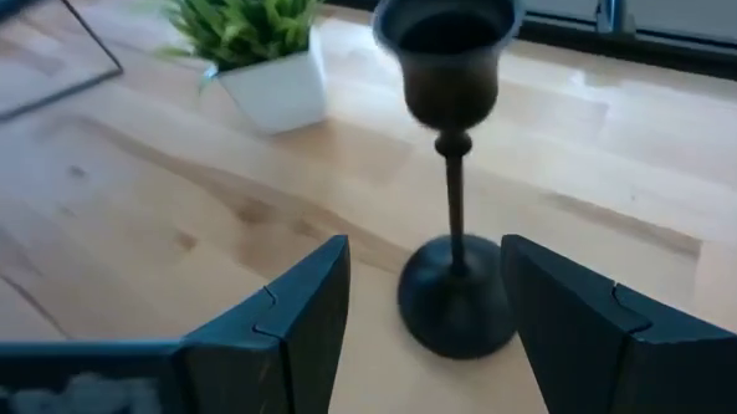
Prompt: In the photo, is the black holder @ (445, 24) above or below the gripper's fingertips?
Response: above

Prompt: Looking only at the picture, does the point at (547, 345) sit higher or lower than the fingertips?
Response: lower

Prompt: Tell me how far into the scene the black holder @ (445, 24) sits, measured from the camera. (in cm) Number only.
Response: 9.8

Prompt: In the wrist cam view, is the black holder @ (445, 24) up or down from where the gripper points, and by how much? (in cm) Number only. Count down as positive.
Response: -5.8

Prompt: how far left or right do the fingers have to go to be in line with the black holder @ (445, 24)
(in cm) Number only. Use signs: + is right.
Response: 0.2

